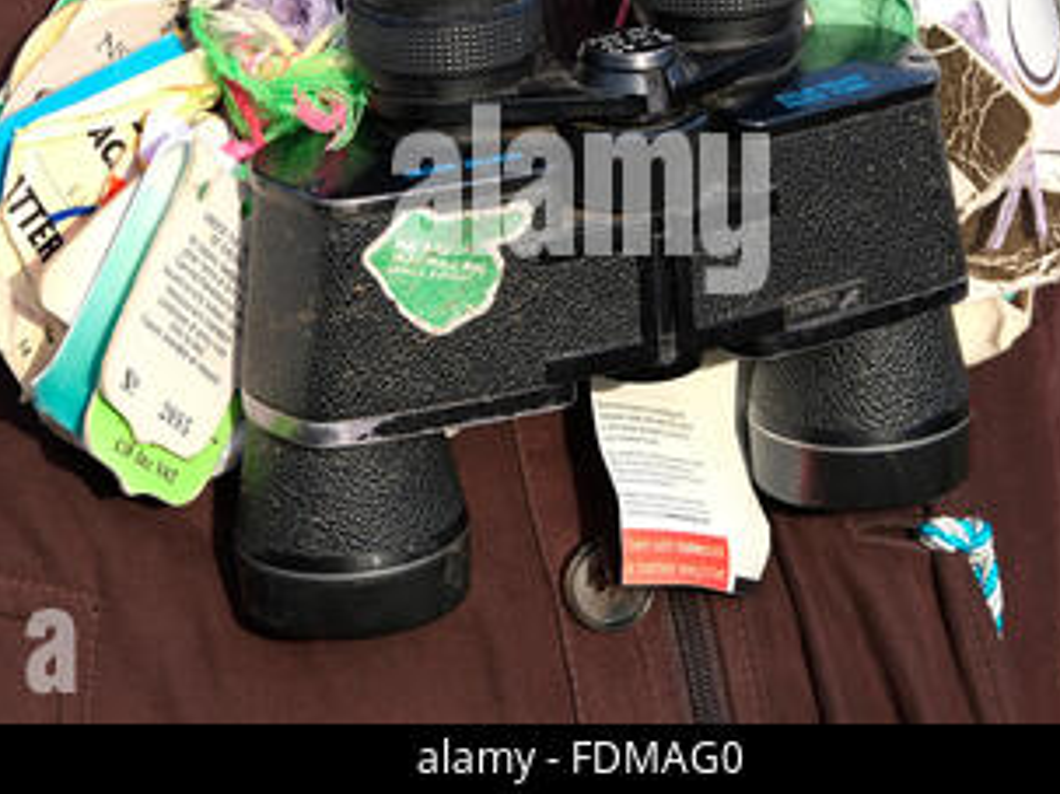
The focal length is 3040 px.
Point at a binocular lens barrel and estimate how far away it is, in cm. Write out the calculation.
Pixel: (351, 536)
Edge pixels: (236, 543), (467, 529)
Span in the image = √((467 - 236)² + (543 - 529)²) = 231 px
Physical span ≈ 5.8 cm
Distance = focal length × physical span / span in the image = 3040 × 5.8 / 231 = 76.3 cm
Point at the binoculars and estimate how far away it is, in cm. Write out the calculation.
Pixel: (585, 243)
Edge pixels: (243, 459), (921, 54)
Span in the image = √((921 - 243)² + (459 - 54)²) = 790 px
Physical span ≈ 19.7 cm
Distance = focal length × physical span / span in the image = 3040 × 19.7 / 790 = 75.8 cm
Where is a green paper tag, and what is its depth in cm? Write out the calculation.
Pixel: (446, 264)
Edge pixels: (386, 292), (530, 222)
Span in the image = √((530 - 386)² + (292 - 222)²) = 160 px
Physical span ≈ 3.9 cm
Distance = focal length × physical span / span in the image = 3040 × 3.9 / 160 = 74.1 cm
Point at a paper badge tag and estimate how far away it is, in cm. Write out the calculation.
Pixel: (183, 313)
Edge pixels: (159, 445), (218, 120)
Span in the image = √((218 - 159)² + (445 - 120)²) = 330 px
Physical span ≈ 8.4 cm
Distance = focal length × physical span / span in the image = 3040 × 8.4 / 330 = 77.4 cm
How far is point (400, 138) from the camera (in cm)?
74.9
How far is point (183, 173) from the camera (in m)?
0.768
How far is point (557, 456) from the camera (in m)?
0.837
